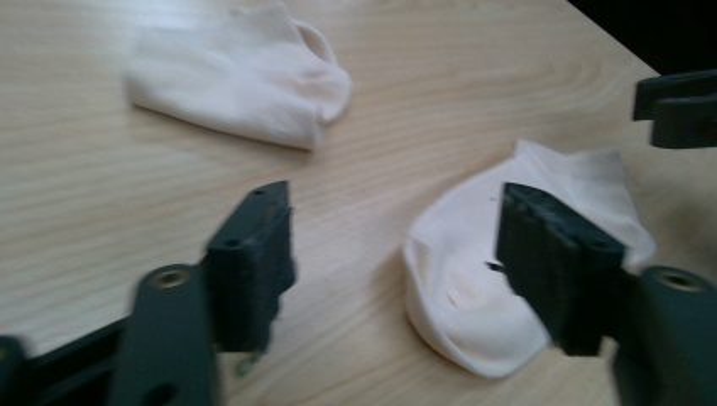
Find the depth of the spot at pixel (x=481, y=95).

About 0.261m from the camera.

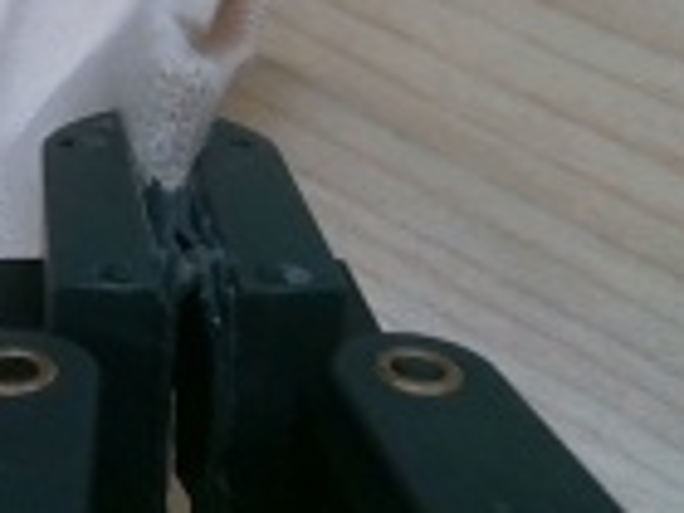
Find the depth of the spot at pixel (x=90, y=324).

About 0.076m from the camera.

